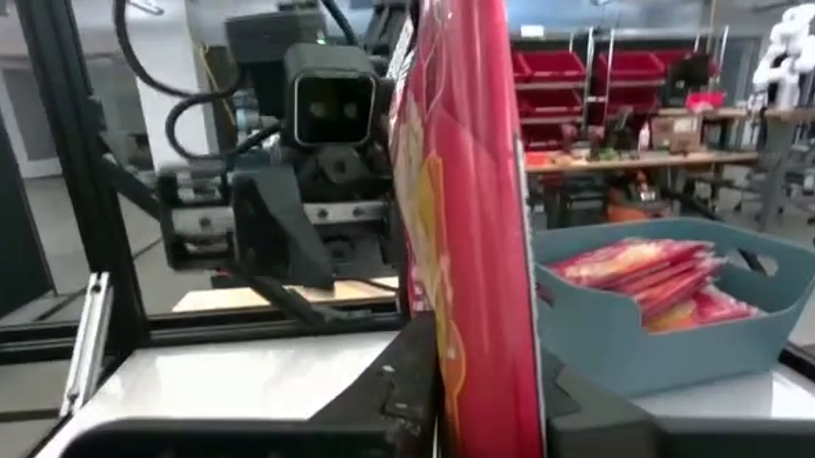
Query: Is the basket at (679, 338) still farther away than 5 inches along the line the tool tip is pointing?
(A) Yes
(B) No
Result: (A) Yes
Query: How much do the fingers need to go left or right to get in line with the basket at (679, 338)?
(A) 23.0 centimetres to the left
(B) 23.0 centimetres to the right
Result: (B) 23.0 centimetres to the right
